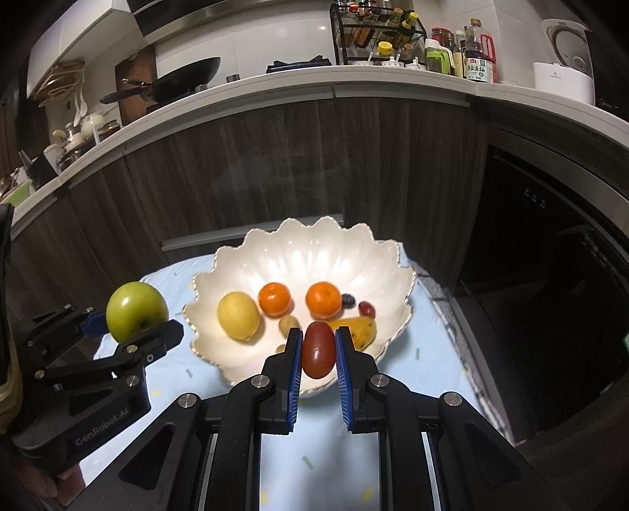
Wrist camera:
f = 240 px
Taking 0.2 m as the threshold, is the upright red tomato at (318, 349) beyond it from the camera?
no
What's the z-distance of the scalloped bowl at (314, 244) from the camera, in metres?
0.392
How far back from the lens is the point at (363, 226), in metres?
0.357
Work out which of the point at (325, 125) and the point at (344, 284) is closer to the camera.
point at (344, 284)
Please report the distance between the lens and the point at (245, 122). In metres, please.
0.469
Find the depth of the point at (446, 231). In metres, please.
0.683
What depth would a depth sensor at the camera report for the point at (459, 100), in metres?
0.421
